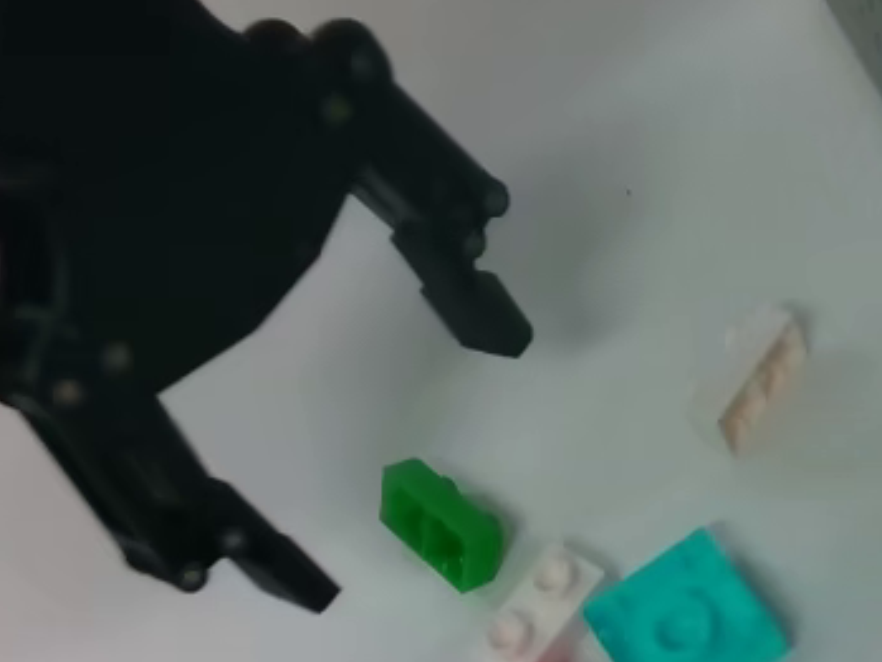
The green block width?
0.018 m
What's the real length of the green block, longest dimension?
0.036 m
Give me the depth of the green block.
0.335 m
